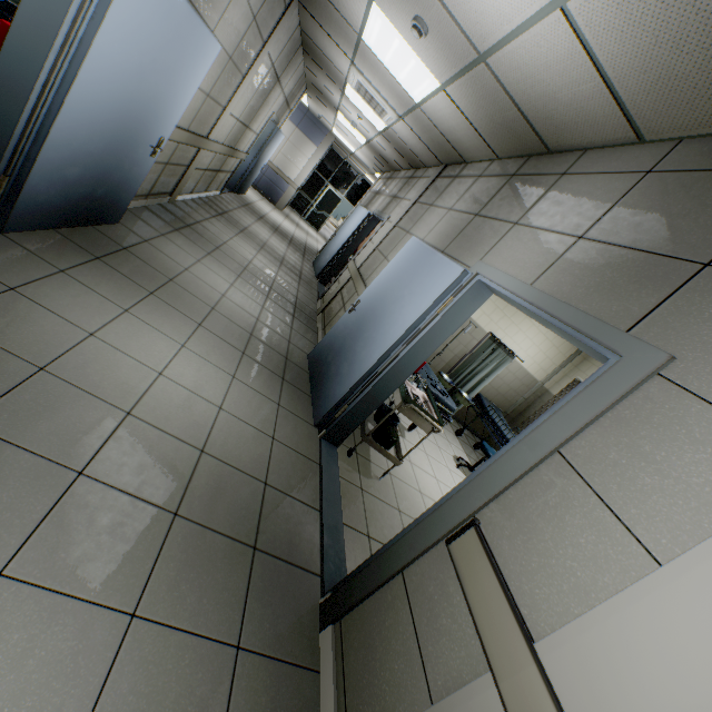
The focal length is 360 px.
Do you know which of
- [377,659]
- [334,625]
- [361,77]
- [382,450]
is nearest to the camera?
[377,659]

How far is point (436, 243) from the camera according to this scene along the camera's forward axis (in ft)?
13.5

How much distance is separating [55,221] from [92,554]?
2.75 metres

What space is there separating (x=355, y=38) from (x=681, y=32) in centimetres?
396

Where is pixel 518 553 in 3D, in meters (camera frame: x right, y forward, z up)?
(0.65, 1.43, -0.79)

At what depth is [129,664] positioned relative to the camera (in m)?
1.35

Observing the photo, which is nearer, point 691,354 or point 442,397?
point 691,354

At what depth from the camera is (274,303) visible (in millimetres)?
5488

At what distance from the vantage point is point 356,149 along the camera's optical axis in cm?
1153

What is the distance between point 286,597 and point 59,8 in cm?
352

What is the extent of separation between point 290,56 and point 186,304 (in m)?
5.50

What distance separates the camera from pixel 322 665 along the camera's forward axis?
6.04 ft

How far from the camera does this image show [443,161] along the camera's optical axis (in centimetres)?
567

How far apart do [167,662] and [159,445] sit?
1096mm

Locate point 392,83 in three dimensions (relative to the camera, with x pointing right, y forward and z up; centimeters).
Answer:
(47, 464, 355)

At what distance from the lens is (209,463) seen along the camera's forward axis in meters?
2.33

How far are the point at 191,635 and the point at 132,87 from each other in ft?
11.6

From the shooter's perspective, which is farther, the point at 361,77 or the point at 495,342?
the point at 495,342

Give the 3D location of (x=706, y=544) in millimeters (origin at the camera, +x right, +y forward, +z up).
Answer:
(998, 1013, -536)

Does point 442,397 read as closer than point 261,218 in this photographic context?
Yes

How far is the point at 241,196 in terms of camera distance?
34.1ft

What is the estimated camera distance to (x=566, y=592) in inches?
48.4

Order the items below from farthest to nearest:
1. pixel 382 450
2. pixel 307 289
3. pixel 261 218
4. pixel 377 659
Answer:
1. pixel 261 218
2. pixel 307 289
3. pixel 382 450
4. pixel 377 659
